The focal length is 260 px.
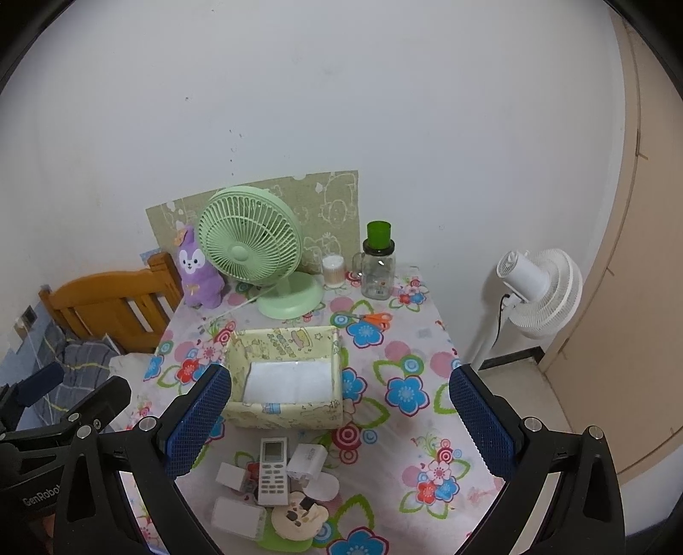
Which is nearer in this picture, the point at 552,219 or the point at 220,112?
the point at 220,112

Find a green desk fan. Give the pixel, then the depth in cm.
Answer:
(255, 252), 44.7 cm

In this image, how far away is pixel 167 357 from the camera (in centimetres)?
52.5

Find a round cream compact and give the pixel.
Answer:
[296, 518]

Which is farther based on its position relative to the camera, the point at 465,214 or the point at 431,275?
the point at 431,275

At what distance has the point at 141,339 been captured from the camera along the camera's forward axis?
2.732 ft

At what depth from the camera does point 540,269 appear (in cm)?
59.2

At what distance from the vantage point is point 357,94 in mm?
456

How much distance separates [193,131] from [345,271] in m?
0.559

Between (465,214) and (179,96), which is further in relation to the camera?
(465,214)

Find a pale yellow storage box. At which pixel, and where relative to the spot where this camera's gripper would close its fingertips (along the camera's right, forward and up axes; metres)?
[281, 416], offset (-0.086, 0.220, -0.145)

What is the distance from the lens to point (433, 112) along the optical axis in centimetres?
48.2

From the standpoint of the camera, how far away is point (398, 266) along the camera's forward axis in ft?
2.447

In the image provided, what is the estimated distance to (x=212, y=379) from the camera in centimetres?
9.1

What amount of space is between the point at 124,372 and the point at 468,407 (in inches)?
33.19

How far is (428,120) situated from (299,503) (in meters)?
0.786

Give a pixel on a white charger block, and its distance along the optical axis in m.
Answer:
(306, 462), 0.315 m

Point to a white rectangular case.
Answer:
[238, 516]

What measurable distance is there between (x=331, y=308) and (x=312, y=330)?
0.587ft

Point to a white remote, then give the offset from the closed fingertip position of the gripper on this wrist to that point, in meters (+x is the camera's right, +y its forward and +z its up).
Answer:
(272, 471), offset (-0.102, 0.187, -0.228)

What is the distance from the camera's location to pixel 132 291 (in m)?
0.688

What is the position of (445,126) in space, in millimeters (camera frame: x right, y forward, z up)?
(253, 503, 401)

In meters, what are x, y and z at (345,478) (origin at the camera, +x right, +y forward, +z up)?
(0.008, 0.327, -0.281)
